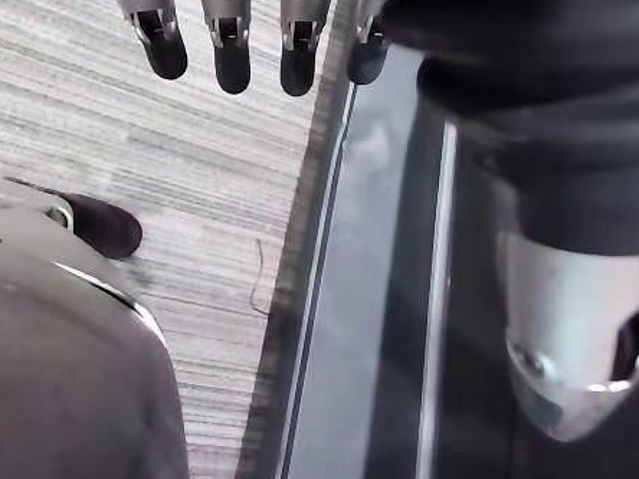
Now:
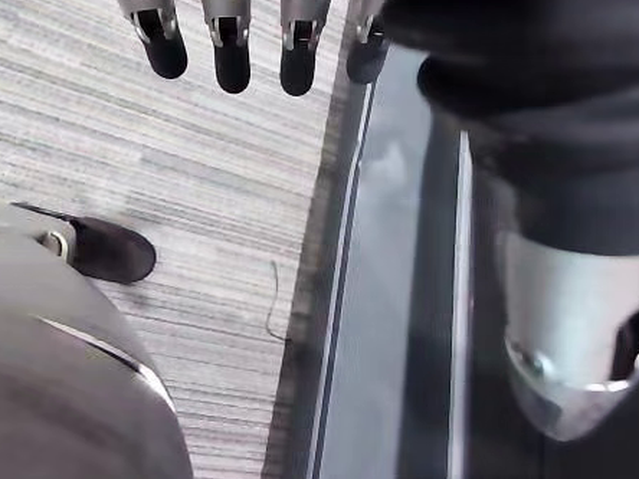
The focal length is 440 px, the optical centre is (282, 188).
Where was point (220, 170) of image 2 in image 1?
[208, 149]
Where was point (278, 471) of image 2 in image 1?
[259, 437]
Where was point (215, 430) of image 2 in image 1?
[199, 399]
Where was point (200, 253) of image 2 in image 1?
[187, 230]
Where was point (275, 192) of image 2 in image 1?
[262, 171]
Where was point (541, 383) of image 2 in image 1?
on the gripper
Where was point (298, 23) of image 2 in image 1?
on the gripper
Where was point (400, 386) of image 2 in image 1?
[376, 359]
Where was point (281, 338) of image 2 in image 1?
[264, 313]
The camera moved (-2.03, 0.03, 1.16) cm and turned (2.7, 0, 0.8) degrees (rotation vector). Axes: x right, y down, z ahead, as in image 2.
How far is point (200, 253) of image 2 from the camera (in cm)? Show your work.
Same point in image 1: (187, 230)
Lens distortion: small
Without the rotation = (187, 230) rotated by (-2.7, 0, -0.8) degrees = (187, 252)
Disparity in x = 187 - 200 = -13 px
Pixels from centre = 187 - 282 = -95 px
Depth = (focal length × move right - pixels from centre × move ahead) / disparity = (440 × (-2.03) - (-95) × 1.16) / (-13) = (-893.2 - (-110.2)) / (-13) = -783 / (-13) = 60.2 cm
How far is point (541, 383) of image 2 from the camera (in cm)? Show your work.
Same point in image 1: it moves with the camera, so can't triangulate
Estimated depth ≈ 9.3 cm
